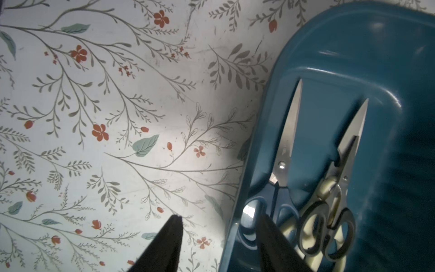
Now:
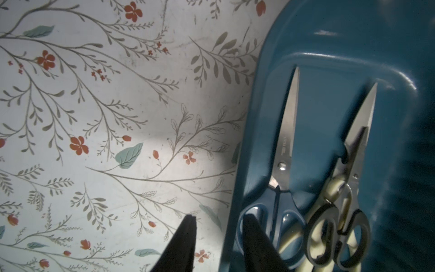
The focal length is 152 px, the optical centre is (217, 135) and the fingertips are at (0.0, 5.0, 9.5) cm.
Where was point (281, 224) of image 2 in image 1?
[278, 217]
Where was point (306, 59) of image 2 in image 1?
[309, 73]
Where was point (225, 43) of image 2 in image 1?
[239, 53]
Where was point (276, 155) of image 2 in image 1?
[277, 155]
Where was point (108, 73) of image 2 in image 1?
[133, 69]
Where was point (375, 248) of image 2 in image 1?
[359, 245]
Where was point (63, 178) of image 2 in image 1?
[83, 161]
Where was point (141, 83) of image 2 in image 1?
[162, 81]
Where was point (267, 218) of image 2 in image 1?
[265, 210]
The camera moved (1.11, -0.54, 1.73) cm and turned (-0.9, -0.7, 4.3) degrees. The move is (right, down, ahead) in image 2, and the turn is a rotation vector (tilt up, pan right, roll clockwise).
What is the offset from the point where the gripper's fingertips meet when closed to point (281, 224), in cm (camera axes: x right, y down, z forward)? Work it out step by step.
Match in image 1: (278, 217)
Lens distortion: small, but non-square pixels can throw off triangulation
Depth ≈ 13.9 cm
Right of the camera ≈ 5.9 cm
Down from the camera ≈ 7.6 cm
Offset = (right, down, depth) − fingertips = (5.9, 7.6, 13.9) − (0.0, 5.0, 9.5) = (5.9, 2.6, 4.4) cm
Is that point where the fingertips would close? no
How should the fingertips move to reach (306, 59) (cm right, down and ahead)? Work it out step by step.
Match in image 1: (309, 73)
Lens distortion: small
With the camera's turn undone = (309, 73) rotated by (0.9, 0.7, -4.3) degrees = (307, 63)
Parallax in y = 63 − 59 = 4 px, too small to triangulate
Depth ≈ 12.4 cm
Right of the camera ≈ 7.3 cm
Down from the camera ≈ -5.8 cm
Offset = (right, down, depth) − fingertips = (7.3, -5.8, 12.4) − (0.0, 5.0, 9.5) = (7.3, -10.8, 2.9) cm
Is that point where the fingertips would close? no
